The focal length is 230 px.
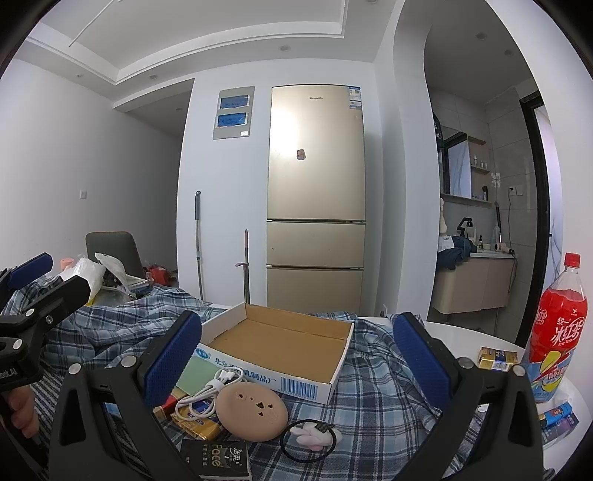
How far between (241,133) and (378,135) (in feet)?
3.65

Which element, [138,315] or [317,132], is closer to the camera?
[138,315]

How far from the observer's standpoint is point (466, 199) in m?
1.53

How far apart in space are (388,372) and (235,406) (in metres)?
0.23

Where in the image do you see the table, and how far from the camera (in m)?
(467,333), 0.389 m

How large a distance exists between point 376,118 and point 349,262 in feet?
4.12

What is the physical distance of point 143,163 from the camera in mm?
2561

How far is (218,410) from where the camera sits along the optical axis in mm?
181

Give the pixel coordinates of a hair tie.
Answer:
[308, 440]

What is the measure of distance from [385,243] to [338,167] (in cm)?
73.6

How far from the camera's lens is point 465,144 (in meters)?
1.47

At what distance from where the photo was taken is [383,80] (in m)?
1.34

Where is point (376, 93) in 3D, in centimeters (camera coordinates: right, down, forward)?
(69.6, -132.1, 153.9)

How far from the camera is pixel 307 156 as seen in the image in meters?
1.15

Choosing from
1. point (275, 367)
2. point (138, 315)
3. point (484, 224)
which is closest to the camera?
point (275, 367)

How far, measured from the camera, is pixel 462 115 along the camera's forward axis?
143.8 centimetres

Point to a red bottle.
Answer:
(556, 333)

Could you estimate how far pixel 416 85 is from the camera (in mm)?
1083

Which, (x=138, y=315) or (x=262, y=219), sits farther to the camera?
(x=262, y=219)

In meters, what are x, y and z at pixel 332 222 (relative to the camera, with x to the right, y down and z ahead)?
(0.193, -0.127, 1.177)
